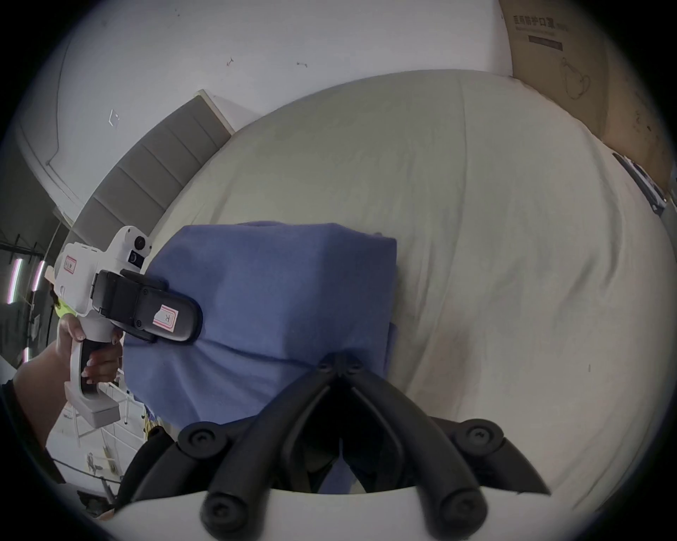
[request] Depth of pixel (250,128) from the viewer in mm?
[reply] 710
[request] By what amount is pixel (190,216) deeper than pixel (432,239) in mm?
[reply] 247
[request] Order pixel (296,131) and pixel (418,337) by distance to the camera: which is closest?
[reply] pixel (418,337)
[request] What's the depth to pixel (457,294) in mm?
[reply] 113
[request] Give the depth of pixel (511,310) relative to the camera. Answer in mm.
[reply] 94
